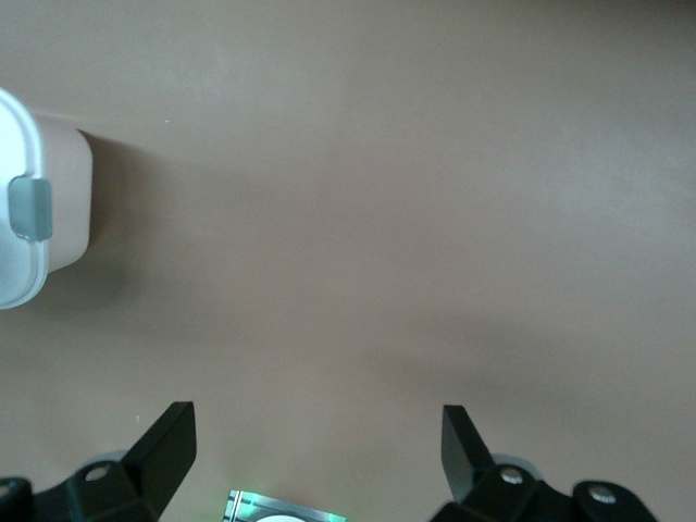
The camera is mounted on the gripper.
Does the lid appear on the left or right relative to the tool tip?
Left
The lid — how far ahead of the fingertips along the approach axis? Measure in cm.
28.1 centimetres
